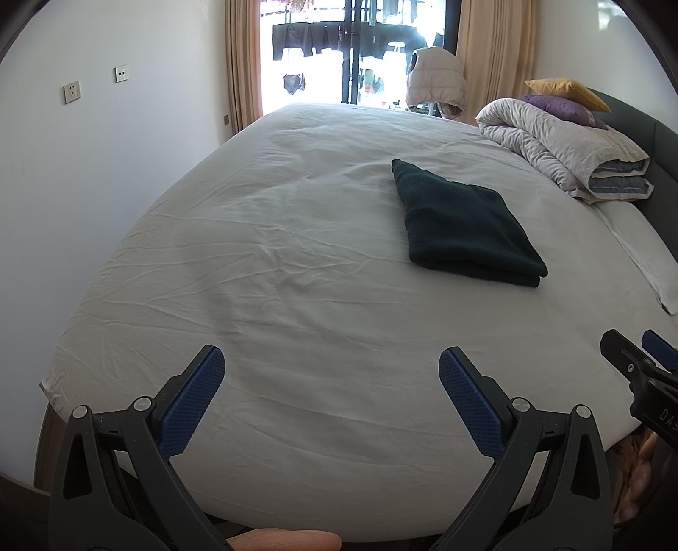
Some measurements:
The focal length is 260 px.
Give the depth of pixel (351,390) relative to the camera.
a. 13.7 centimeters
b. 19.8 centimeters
b
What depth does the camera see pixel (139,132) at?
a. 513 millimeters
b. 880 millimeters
b
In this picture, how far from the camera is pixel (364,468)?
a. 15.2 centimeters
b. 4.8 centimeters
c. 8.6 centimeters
a
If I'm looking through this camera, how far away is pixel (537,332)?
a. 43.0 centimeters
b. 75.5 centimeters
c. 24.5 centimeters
c
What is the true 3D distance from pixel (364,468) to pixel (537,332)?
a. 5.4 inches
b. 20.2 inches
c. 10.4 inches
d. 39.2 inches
c
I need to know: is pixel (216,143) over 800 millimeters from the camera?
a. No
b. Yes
b
